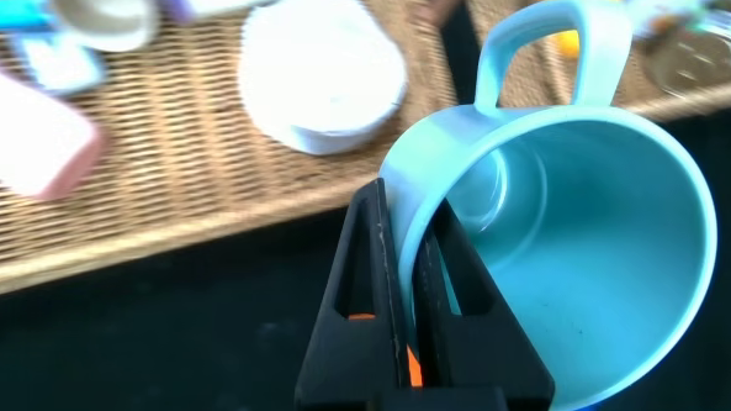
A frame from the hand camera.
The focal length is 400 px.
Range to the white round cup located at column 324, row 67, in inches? 9.7 in.
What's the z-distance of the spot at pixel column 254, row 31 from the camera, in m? 0.239 m.
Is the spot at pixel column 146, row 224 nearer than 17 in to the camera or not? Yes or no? Yes.
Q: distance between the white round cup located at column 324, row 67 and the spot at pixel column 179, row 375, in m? 0.212 m.
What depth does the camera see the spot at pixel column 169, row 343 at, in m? 0.246 m.
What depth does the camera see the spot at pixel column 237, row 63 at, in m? 0.278 m.
